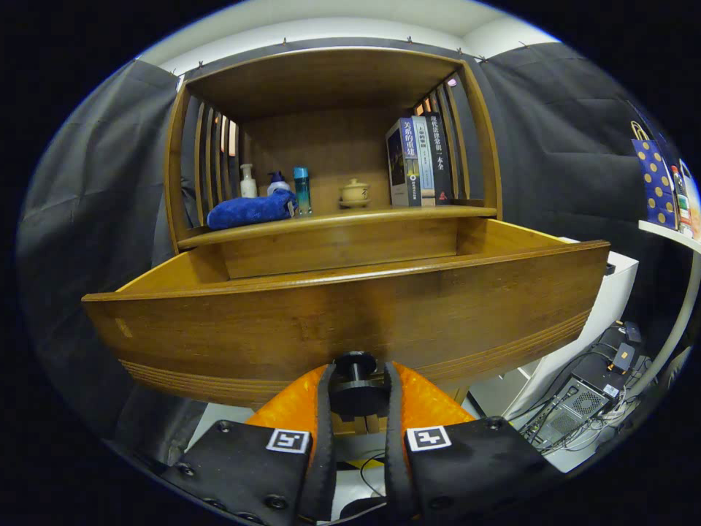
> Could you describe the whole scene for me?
A wooden cabinet with an open drawer stands in front of dark cloth hangings, and a gripper with orange and black fingers reaches toward the drawer's knob. The shelf above holds a rolled blue cloth, some bottles, a small lidded pot and a few upright books. To the right, a tangle of cables and electronic equipment sits low down, near a white surface with a polka-dot bag on it.
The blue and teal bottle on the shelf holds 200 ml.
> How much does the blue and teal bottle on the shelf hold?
The blue and teal bottle holds 200 ml.
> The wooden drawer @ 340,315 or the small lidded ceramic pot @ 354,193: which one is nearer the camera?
the wooden drawer
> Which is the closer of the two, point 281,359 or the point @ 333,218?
point 281,359
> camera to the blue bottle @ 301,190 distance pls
roughly 64.7 centimetres
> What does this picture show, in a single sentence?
A fisheye view of a gripper at the knob of an open wooden drawer, below a shelf of books, bottles and a small pot.
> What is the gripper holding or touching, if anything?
The drawer's dark round knob, it seems.
